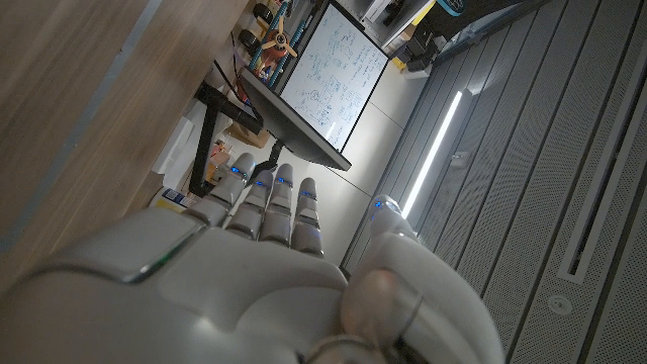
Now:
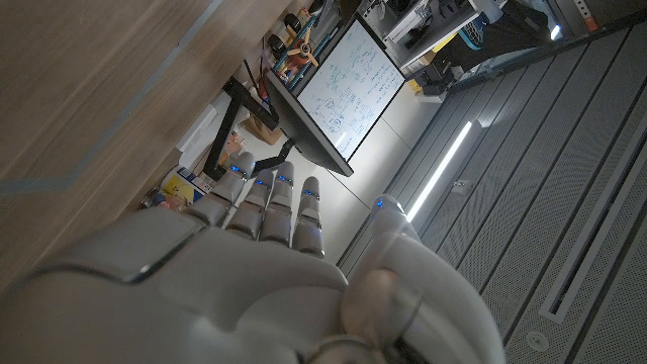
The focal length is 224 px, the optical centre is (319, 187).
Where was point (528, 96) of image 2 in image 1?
[515, 55]
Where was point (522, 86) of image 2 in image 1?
[508, 46]
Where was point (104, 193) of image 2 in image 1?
[71, 240]
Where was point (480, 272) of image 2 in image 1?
[491, 243]
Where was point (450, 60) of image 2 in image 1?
[431, 31]
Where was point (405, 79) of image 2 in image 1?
[388, 58]
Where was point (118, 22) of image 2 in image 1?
[15, 27]
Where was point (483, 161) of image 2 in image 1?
[479, 129]
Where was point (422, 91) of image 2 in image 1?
[406, 68]
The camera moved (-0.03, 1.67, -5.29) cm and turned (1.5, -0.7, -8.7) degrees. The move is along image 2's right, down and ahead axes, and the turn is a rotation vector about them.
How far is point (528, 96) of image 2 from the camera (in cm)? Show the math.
In image 1: (515, 55)
Lens distortion: small, but non-square pixels can throw off triangulation
Estimated depth ≈ 187.1 cm
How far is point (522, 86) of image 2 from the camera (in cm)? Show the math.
In image 1: (508, 46)
Lens distortion: small, but non-square pixels can throw off triangulation
Estimated depth ≈ 199.3 cm
